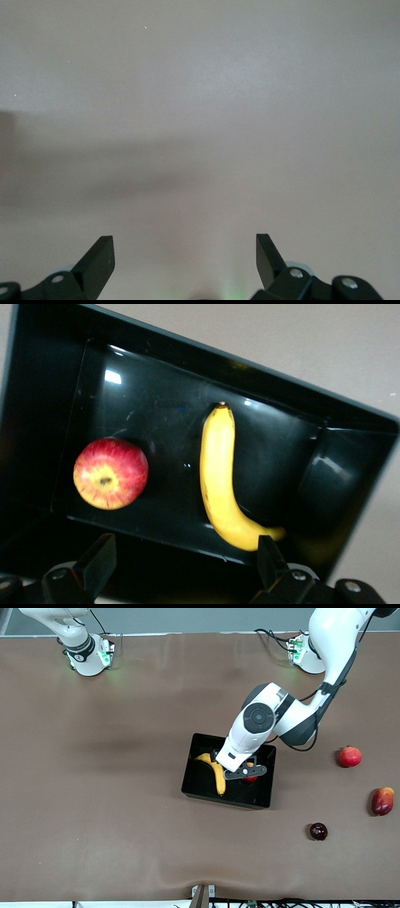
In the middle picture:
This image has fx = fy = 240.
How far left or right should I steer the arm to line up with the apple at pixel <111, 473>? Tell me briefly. I'd say 0.077 m left.
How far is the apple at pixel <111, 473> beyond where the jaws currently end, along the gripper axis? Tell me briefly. Roughly 0.072 m.
